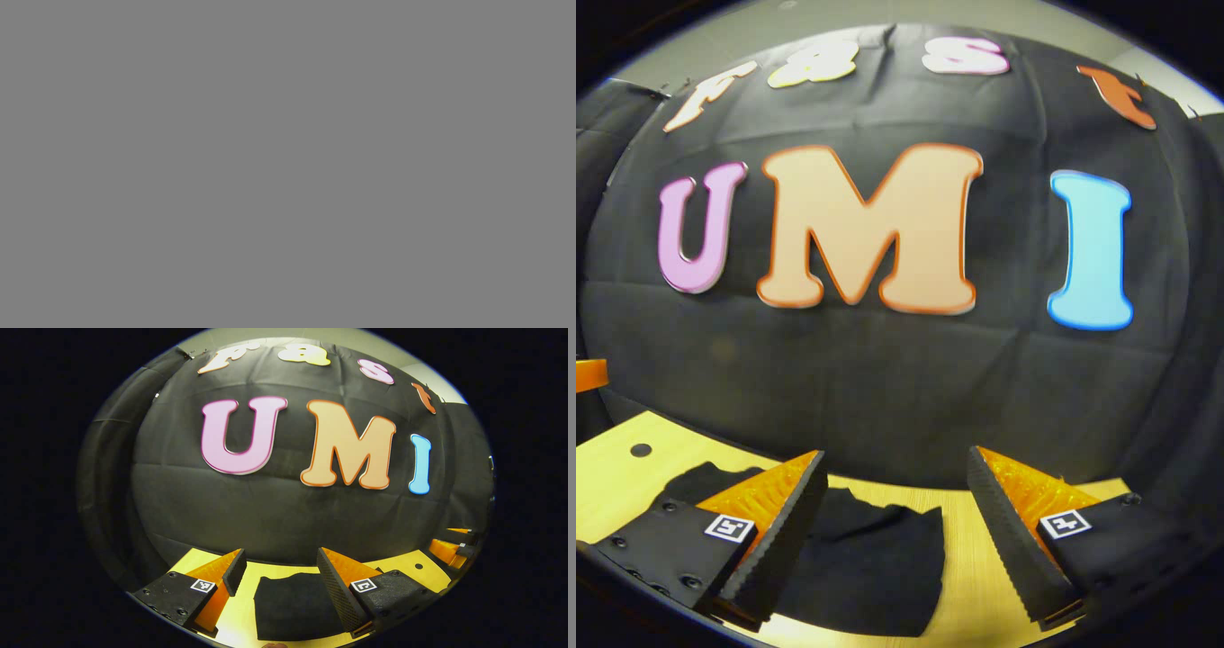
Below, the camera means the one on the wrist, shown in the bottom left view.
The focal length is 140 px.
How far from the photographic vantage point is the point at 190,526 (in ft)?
1.433

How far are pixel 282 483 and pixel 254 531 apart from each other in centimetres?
20.3

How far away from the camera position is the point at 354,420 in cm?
35.6

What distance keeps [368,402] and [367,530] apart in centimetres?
52.4

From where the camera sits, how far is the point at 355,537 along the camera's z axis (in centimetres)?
42.9

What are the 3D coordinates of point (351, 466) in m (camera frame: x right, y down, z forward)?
(0.205, -0.078, 0.388)

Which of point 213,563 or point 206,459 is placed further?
point 206,459

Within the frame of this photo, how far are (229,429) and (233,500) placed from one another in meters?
0.261

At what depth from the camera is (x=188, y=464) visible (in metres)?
0.409

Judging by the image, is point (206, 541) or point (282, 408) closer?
point (282, 408)

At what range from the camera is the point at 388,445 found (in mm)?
367

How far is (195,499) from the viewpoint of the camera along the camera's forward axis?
424 mm

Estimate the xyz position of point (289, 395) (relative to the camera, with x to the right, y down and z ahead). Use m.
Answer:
(0.019, -0.346, 0.356)

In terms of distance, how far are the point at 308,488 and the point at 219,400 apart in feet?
1.563

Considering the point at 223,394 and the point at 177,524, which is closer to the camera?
the point at 223,394

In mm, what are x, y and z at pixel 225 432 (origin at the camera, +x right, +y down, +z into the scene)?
(-192, -210, 397)

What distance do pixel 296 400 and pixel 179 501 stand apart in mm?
574

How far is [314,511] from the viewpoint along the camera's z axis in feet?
1.367

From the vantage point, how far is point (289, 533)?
0.433m

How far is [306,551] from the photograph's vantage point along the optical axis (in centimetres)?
44.4

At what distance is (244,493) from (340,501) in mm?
297

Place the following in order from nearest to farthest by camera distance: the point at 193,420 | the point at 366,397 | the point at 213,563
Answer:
the point at 213,563 → the point at 366,397 → the point at 193,420

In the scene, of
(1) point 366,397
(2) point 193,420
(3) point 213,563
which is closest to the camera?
(3) point 213,563
